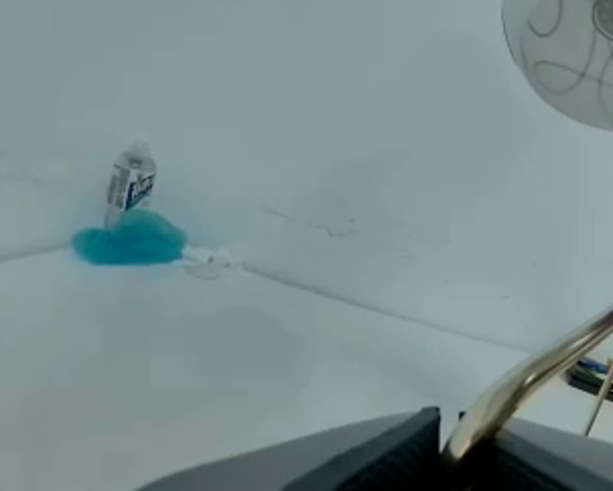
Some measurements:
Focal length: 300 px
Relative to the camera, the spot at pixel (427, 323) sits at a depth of fifty-six centimetres.
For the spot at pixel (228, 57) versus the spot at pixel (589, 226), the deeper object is the spot at pixel (228, 57).
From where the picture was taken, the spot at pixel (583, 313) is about forty-four centimetres away.
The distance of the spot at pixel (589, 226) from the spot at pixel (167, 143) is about eighty-eight centimetres.
